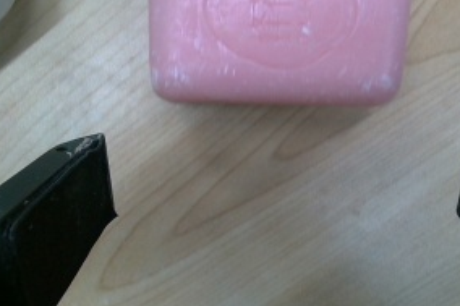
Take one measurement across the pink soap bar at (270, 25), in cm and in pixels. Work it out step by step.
Actual size ≈ 7.2 cm
Edge pixels: (151, 25), (407, 25)
Size in pixels = 407 - 151 = 256 px
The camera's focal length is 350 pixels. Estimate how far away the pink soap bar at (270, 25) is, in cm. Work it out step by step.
Depth = focal length × actual size / size in pixels = 350 × 7.2 / 256 = 9.8 cm
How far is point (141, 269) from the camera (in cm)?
14.3
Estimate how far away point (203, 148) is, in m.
0.134
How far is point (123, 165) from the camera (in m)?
0.136
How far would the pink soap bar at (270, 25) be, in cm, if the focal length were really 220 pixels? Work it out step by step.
Depth = focal length × actual size / size in pixels = 220 × 7.2 / 256 = 6.2 cm
